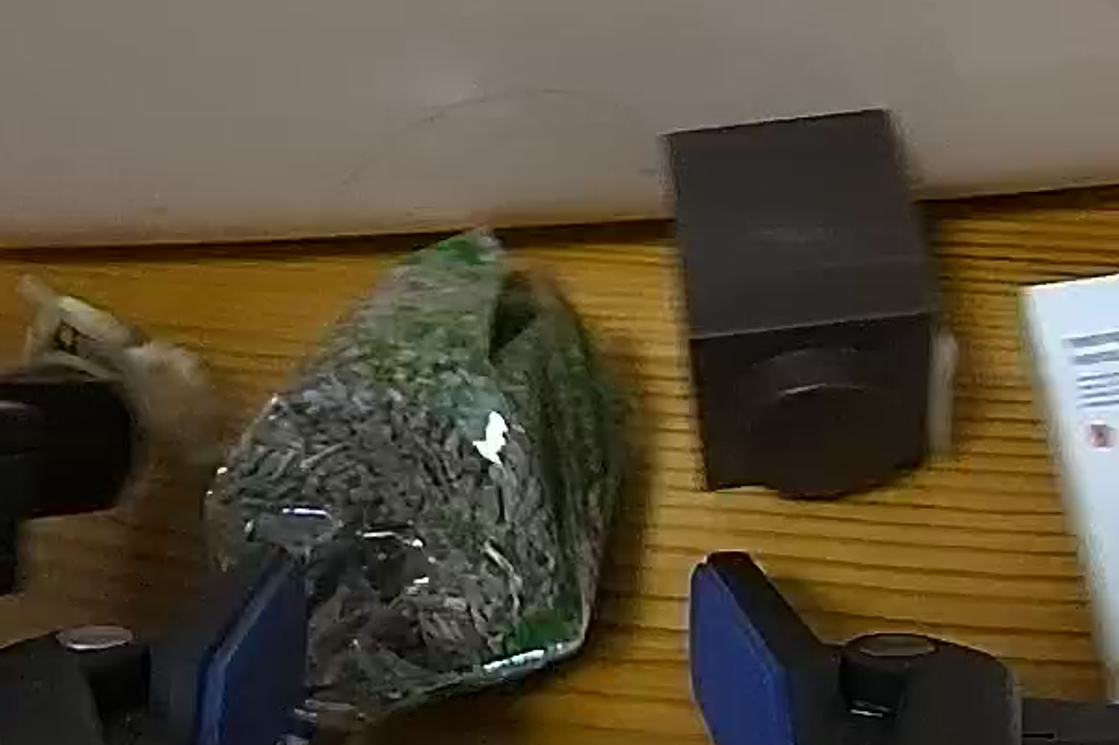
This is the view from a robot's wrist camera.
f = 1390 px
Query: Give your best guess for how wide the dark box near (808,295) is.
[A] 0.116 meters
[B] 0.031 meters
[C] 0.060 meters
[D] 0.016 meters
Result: [B] 0.031 meters
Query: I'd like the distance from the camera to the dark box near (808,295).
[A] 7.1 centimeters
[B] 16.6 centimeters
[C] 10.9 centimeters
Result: [B] 16.6 centimeters
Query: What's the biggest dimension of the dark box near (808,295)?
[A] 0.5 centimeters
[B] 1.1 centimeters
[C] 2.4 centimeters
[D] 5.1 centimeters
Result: [D] 5.1 centimeters
